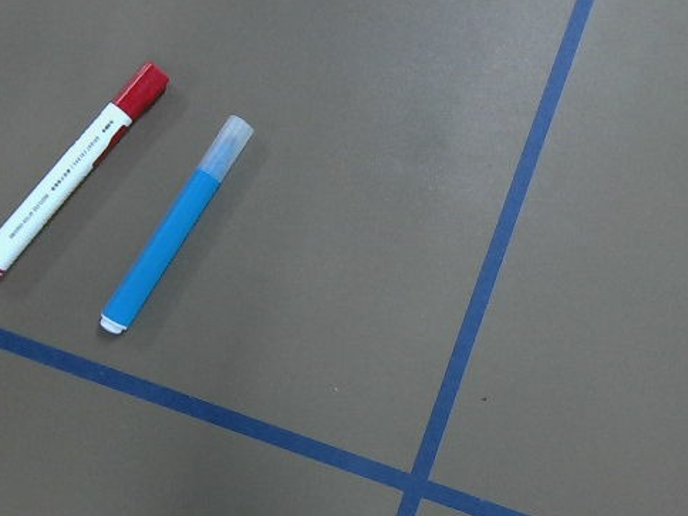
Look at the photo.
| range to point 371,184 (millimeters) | 374 |
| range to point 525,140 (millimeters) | 383 |
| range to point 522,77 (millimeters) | 388 |
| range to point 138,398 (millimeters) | 351 |
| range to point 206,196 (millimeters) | 356 |
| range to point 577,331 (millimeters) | 374 |
